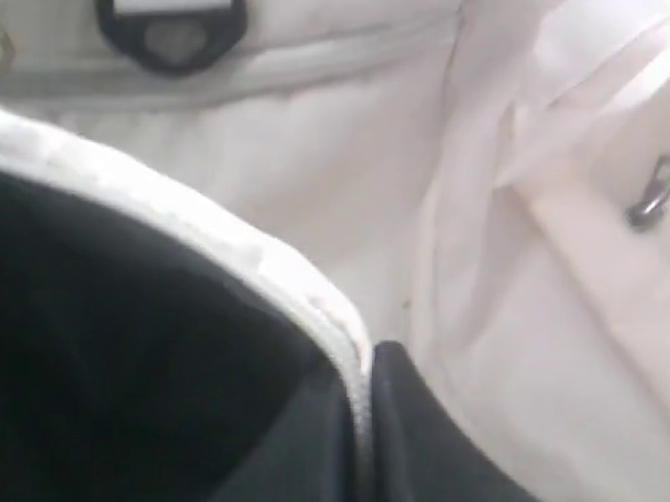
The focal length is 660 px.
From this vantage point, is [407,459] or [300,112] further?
[300,112]

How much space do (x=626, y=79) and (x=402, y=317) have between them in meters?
0.140

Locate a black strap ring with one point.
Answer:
(172, 26)

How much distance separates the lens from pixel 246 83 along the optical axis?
23.9cm

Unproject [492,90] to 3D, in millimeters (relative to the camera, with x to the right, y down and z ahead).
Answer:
(64, -65, 266)

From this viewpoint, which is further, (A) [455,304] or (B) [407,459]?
(A) [455,304]

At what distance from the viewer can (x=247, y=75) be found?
23.8cm

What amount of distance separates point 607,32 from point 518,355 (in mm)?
145

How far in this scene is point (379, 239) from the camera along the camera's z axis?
0.271 meters

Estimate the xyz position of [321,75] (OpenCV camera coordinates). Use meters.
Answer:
(-0.005, -0.065, 0.244)

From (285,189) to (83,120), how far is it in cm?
7.6

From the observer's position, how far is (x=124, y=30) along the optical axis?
0.713 feet

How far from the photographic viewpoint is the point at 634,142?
0.899 feet

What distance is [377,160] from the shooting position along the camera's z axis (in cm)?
26.8

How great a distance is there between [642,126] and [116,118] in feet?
0.690

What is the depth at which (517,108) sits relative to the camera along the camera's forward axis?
270 mm

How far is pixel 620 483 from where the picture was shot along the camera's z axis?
9.68 inches
